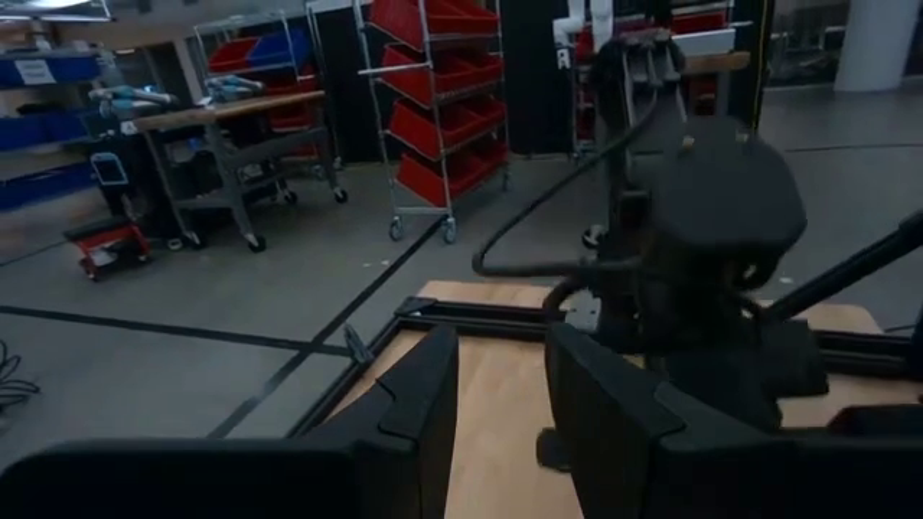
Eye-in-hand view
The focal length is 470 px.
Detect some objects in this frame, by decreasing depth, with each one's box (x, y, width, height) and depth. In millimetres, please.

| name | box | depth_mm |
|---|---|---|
| white column | [173, 37, 30, 65] | 5283 |
| blue plastic bin | [46, 56, 55, 26] | 4888 |
| red plastic bin | [208, 37, 52, 37] | 4883 |
| blue plastic bin | [247, 30, 65, 41] | 4846 |
| white column | [835, 0, 85, 92] | 4830 |
| red plastic bin | [262, 66, 57, 29] | 4822 |
| blue plastic bin | [43, 110, 45, 33] | 4734 |
| blue plastic bin | [0, 163, 97, 49] | 4629 |
| red plastic bin | [470, 137, 38, 37] | 3618 |
| red plastic bin | [460, 95, 46, 38] | 3507 |
| red rolling stool | [63, 216, 87, 65] | 3355 |
| wooden workbench | [133, 91, 191, 42] | 3287 |
| red plastic bin | [389, 101, 96, 59] | 3140 |
| red plastic bin | [397, 151, 96, 57] | 3116 |
| red plastic bin | [382, 45, 120, 63] | 2996 |
| wooden workbench | [684, 50, 66, 25] | 2158 |
| wooden workbench | [333, 281, 590, 238] | 520 |

